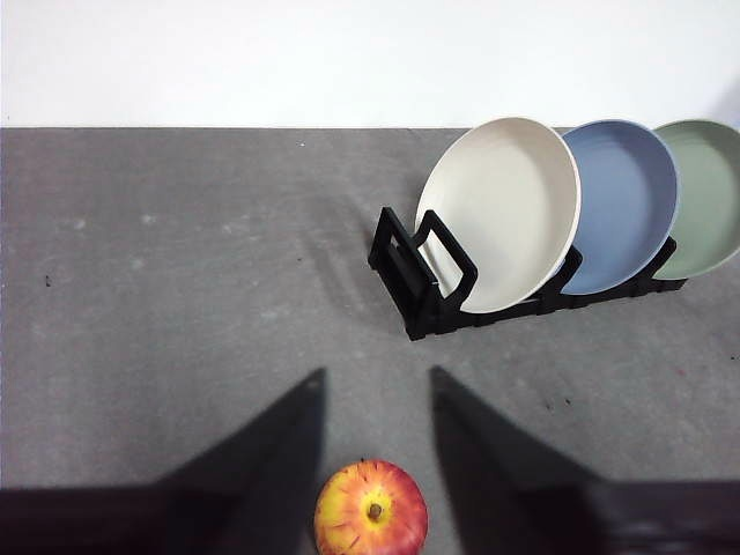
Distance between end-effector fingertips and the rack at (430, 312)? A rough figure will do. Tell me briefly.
The separation between the fingertips and the rack at (430, 312) measures 38 cm.

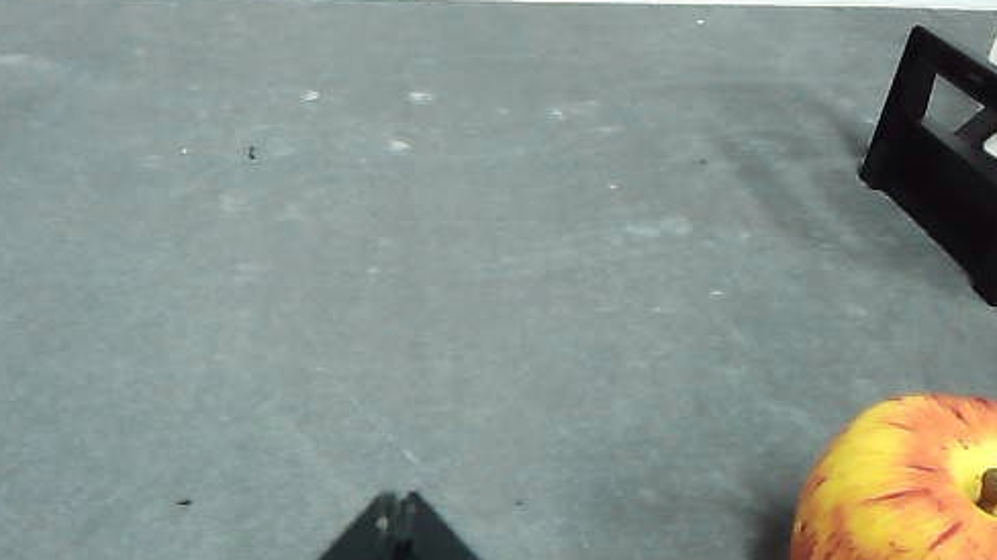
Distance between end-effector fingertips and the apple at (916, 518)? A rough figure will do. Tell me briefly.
The separation between the fingertips and the apple at (916, 518) measures 13 cm.

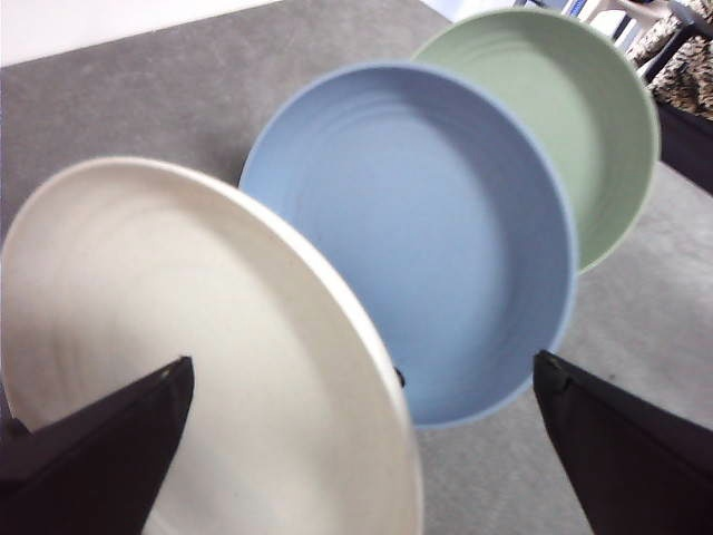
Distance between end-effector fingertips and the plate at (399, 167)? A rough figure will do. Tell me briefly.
The separation between the fingertips and the plate at (399, 167) measures 17 cm.

